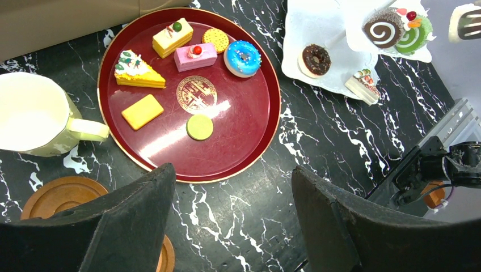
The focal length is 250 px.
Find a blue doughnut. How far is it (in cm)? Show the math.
Position in the image: (243, 59)
Endpoints: (229, 45), (255, 71)
Size in pixels = sqrt((255 - 229)^2 + (71 - 45)^2) = 37 px
Actual size: about 6.6 cm
Depth = focal length * actual size / size in pixels = 250 * 6.6 / 37 = 44.6 cm
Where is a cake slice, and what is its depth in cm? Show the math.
Position in the image: (174, 36)
Endpoints: (155, 49), (190, 25)
Size in pixels = sqrt((190 - 155)^2 + (49 - 25)^2) = 42 px
Actual size: about 7.0 cm
Depth = focal length * actual size / size in pixels = 250 * 7.0 / 42 = 41.7 cm
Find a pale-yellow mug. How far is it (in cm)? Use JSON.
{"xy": [44, 127], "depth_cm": 24.9}
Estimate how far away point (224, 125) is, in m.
0.432
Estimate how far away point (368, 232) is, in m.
0.063
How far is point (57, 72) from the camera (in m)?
0.361
